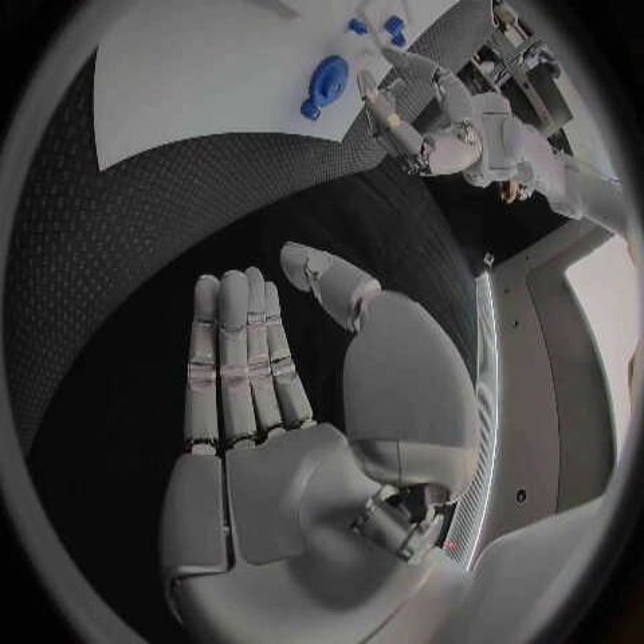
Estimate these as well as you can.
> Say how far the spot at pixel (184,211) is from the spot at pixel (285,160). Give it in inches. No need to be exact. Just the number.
7
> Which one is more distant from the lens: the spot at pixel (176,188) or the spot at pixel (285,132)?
spot at pixel (285,132)
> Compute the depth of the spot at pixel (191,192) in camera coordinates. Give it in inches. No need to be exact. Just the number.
6
